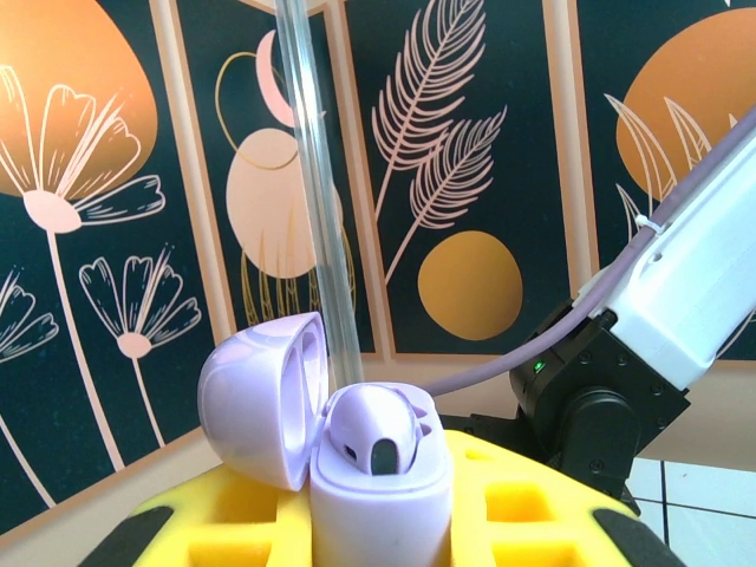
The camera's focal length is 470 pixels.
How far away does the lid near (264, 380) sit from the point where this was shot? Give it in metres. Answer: about 0.06m
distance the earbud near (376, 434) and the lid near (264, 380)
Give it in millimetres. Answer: about 17mm
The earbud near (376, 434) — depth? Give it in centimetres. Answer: about 6cm
